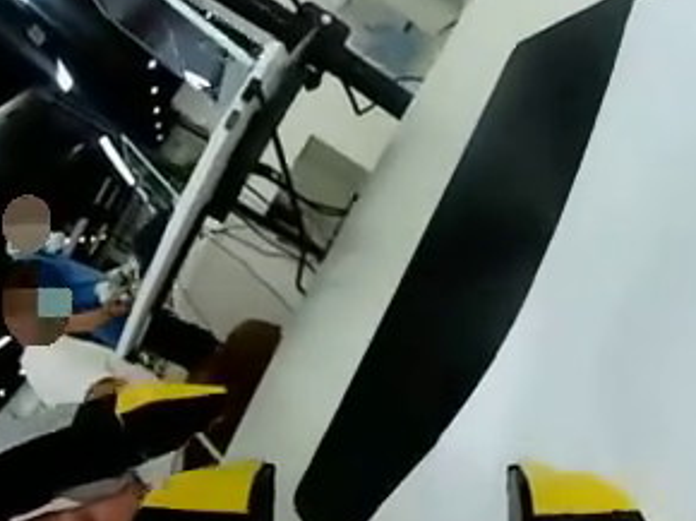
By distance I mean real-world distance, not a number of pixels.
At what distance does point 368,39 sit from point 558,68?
379.9 centimetres

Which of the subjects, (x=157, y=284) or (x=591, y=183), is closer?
(x=591, y=183)

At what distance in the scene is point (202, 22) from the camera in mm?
320

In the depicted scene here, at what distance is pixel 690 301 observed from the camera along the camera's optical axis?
11.2 centimetres

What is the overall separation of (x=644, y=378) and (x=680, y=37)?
0.144m

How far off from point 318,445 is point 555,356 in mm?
161

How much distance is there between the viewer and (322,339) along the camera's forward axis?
34.7 cm

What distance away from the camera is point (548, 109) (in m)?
0.235

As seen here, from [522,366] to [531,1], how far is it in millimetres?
300

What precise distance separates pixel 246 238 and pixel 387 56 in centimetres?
264.5

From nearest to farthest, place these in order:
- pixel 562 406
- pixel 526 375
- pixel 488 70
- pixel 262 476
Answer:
pixel 262 476
pixel 562 406
pixel 526 375
pixel 488 70

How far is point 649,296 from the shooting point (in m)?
0.127

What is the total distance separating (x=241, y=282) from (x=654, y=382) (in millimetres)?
1443

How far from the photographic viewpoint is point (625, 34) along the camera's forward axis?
7.88 inches

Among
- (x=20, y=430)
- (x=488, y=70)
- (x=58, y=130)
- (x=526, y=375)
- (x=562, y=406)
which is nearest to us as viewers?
(x=562, y=406)

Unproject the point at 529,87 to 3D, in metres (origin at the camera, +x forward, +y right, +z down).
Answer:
(0.264, 0.102, -0.099)

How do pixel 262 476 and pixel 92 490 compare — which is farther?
pixel 92 490

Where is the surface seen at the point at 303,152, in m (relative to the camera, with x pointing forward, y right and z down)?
(1.776, -0.160, -0.383)

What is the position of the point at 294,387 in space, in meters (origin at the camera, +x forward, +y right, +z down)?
(0.347, -0.038, 0.089)

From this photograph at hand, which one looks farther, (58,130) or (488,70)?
(58,130)

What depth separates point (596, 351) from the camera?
0.445ft

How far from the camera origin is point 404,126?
1.455 feet

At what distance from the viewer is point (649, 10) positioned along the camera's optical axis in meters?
0.189
